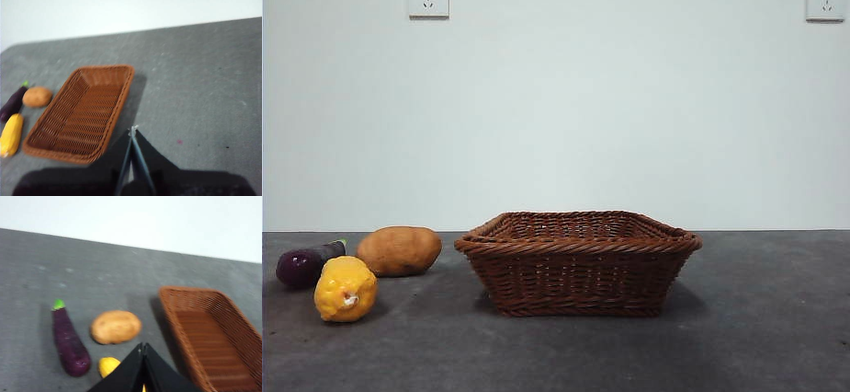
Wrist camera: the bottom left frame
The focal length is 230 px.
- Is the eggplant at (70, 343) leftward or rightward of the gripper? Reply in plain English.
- From the hand's current position, the eggplant at (70, 343) is to the left.
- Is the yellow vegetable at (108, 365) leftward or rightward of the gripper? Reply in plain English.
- From the hand's current position, the yellow vegetable at (108, 365) is to the left.
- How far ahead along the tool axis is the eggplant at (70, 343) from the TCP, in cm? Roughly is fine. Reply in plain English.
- Moving straight along its axis, the tool tip reaches the level of the eggplant at (70, 343) after 21 centimeters.
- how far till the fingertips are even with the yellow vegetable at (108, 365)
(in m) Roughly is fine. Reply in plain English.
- The forward offset of the yellow vegetable at (108, 365) from the gripper's fingertips along the approach axis is 0.19 meters.
